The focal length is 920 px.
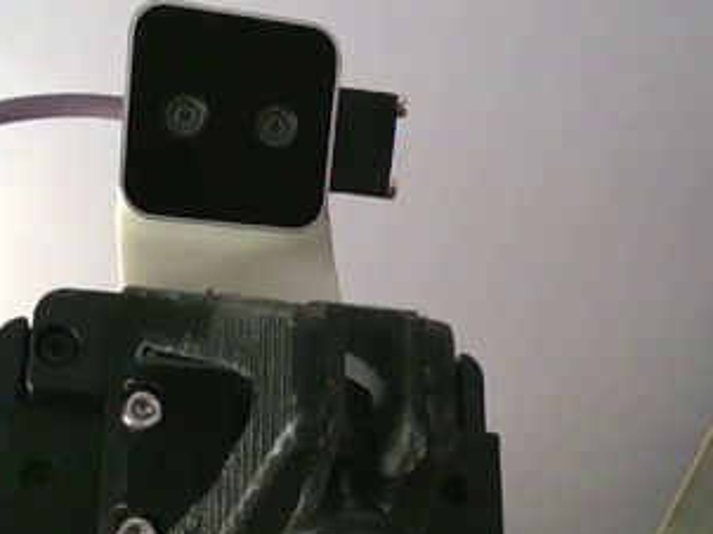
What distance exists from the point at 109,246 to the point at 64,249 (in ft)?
0.10

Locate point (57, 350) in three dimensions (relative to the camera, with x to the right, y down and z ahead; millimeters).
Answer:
(-55, 16, 170)

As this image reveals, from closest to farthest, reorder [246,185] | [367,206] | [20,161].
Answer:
[246,185] → [20,161] → [367,206]

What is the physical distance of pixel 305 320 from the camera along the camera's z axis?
0.10 metres

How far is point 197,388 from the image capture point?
0.510ft

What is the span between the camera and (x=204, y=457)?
0.15 meters

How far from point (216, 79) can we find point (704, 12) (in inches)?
24.13

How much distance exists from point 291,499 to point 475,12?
63.7 cm

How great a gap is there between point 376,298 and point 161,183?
0.51m

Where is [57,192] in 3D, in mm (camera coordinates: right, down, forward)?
(-207, -50, 645)

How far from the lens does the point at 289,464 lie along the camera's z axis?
0.332ft

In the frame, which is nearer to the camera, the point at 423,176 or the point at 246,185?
the point at 246,185

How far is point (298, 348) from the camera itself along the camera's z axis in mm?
101

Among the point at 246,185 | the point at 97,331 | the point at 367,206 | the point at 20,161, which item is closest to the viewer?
the point at 97,331

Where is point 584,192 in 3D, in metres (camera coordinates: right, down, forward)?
(0.171, -0.054, 0.702)

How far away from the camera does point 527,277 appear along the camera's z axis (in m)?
0.70

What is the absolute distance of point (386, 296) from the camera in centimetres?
69.3

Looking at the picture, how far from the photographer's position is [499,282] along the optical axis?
0.70 m

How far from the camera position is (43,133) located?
644 millimetres

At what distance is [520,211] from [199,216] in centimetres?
53.3

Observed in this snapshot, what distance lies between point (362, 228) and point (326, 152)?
1.629 ft

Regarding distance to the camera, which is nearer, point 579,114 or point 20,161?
point 20,161

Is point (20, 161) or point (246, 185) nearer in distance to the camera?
point (246, 185)
